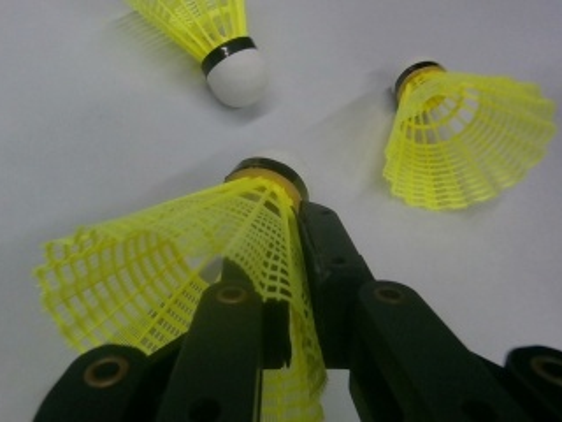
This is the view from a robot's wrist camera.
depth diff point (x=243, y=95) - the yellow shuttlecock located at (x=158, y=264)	2.2 inches
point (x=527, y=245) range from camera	7.6 inches
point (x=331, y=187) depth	6.8 inches
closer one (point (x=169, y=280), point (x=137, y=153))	point (x=169, y=280)
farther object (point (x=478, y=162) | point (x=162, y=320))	point (x=478, y=162)
